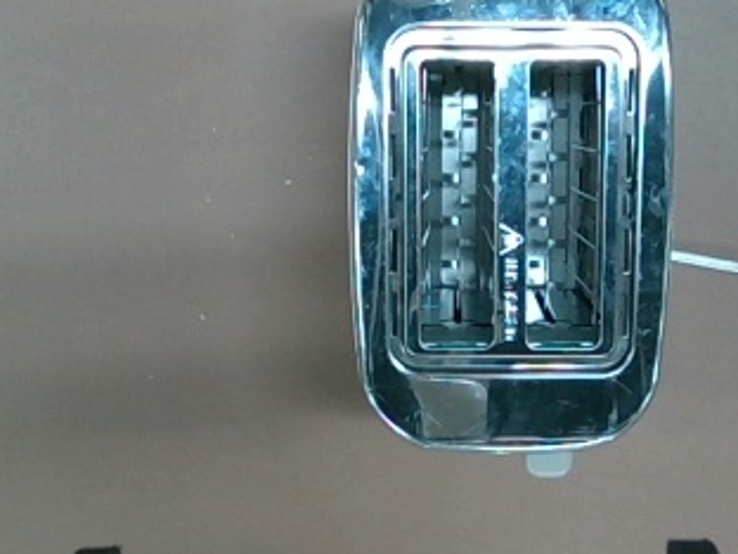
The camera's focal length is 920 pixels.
1. How far into the scene is the spot at pixel x=684, y=460, counting from the camera? Roughly is fine.
Roughly 62 centimetres from the viewpoint.
2. Tell me how far into the scene the spot at pixel x=240, y=174 sits, measured from the camera. Roughly is fine.
62 centimetres, roughly.
3. Checking: how far is the spot at pixel x=325, y=190 from my camera right now? Roughly is fine.
It's about 62 centimetres away.
